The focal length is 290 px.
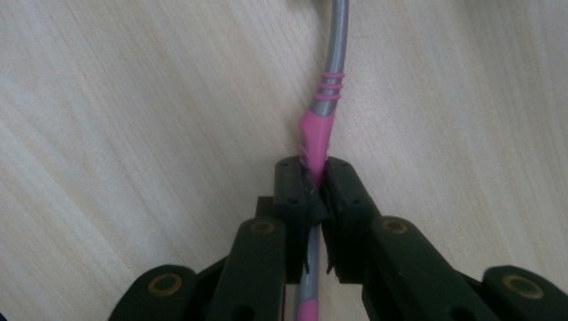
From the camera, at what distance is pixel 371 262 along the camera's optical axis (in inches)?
2.72

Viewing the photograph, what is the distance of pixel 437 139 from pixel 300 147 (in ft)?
0.186

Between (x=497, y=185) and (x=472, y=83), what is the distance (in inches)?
1.75

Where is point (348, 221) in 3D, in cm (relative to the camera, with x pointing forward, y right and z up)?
(7.1, 1.6, -1.5)

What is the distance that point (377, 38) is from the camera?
104mm

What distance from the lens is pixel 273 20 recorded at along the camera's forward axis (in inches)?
3.95

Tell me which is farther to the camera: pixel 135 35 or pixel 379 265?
pixel 135 35

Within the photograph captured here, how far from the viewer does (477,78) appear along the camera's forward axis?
110 mm

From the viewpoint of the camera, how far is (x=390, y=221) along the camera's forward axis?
0.227 feet

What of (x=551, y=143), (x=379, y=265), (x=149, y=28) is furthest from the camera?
(x=551, y=143)

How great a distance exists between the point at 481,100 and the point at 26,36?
0.163 meters

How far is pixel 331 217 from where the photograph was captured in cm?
7.8

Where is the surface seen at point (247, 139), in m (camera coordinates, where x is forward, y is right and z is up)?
(0.108, -0.013, 0.008)

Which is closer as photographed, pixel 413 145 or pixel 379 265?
pixel 379 265

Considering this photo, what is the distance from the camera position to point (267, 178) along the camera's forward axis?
0.369ft

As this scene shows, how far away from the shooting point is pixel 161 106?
10.4 cm

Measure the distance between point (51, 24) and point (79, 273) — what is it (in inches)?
3.64
